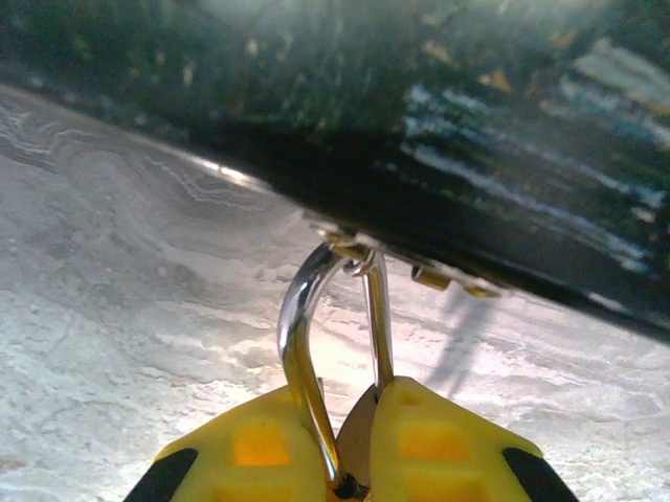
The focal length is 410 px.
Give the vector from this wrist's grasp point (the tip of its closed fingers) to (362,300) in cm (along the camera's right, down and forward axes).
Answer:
(0.5, -2.1, 2.9)

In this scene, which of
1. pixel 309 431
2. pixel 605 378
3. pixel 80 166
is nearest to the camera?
pixel 309 431

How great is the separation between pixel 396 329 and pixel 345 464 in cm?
4.2

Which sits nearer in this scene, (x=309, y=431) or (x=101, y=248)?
(x=309, y=431)

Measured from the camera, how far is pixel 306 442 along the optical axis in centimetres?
6.5

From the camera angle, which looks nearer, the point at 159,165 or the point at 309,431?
the point at 309,431

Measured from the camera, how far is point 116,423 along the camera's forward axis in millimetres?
122

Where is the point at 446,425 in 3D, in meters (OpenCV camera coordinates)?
(0.018, 0.030, 0.070)

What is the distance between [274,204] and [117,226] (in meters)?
0.04

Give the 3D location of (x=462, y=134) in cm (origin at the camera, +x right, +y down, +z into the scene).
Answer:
(1.4, -1.3, 4.7)

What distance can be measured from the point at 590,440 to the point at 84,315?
16.4cm

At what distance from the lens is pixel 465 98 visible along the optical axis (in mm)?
46

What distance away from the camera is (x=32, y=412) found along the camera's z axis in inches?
4.71

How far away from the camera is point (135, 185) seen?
0.11 m

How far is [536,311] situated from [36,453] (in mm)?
157

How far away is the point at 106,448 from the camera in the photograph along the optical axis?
0.12 metres

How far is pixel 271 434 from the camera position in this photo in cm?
7.0

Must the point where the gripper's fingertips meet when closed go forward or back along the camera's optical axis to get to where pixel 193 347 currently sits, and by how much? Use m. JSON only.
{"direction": "forward", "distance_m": 0.027}

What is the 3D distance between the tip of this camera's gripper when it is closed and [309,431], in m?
0.03

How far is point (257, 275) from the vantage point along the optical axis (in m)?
0.12

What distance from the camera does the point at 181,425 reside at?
0.405ft

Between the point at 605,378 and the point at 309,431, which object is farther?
the point at 605,378

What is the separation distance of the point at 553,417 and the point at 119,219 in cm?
14.6

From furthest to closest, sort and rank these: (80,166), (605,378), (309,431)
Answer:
(605,378) → (80,166) → (309,431)

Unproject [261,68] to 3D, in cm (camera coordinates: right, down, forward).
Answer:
(-0.9, -2.0, 4.5)

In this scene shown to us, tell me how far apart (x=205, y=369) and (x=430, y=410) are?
7.3 cm

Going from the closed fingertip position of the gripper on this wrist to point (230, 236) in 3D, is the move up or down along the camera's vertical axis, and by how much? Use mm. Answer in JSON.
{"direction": "up", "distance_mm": 39}
